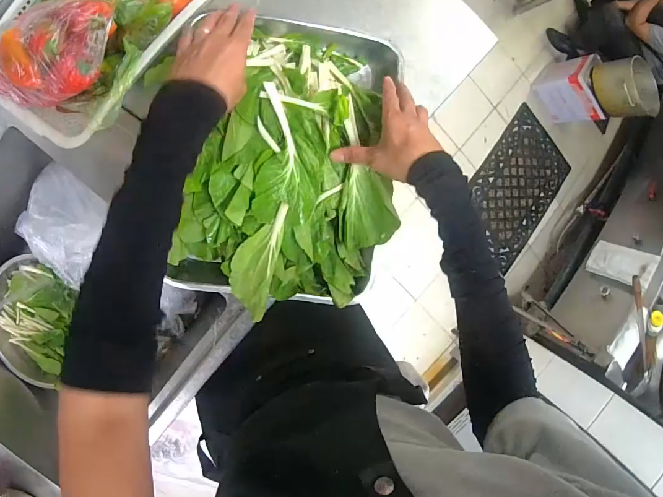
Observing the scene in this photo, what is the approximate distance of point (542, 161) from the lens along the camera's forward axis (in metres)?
1.705

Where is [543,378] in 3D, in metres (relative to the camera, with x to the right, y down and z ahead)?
(0.723, 0.396, 1.079)

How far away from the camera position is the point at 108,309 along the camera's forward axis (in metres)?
0.261

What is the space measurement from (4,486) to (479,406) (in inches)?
41.03

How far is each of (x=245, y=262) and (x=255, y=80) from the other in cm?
24.0

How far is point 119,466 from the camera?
0.651ft

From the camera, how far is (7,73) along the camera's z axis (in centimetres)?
29.1

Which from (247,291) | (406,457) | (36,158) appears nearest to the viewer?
(406,457)

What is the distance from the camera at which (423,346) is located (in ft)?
5.383

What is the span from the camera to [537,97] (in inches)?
63.98

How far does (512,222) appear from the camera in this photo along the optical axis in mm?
1689

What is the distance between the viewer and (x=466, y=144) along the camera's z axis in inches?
61.65

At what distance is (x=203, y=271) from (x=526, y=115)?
177.0 centimetres

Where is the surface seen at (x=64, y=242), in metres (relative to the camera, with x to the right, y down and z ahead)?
(-0.510, -0.030, 0.604)

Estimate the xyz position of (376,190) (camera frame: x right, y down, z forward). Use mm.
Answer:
(58, -76, 488)

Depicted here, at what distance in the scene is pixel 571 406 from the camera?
92.2cm

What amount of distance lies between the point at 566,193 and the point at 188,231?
1.962 meters

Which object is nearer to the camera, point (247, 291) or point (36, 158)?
point (247, 291)

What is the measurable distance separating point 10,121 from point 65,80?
275mm

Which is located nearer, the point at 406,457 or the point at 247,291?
the point at 406,457

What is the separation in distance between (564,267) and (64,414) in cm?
191.8

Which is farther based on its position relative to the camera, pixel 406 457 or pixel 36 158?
pixel 36 158

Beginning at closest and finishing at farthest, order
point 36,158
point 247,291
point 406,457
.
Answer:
point 406,457 < point 247,291 < point 36,158
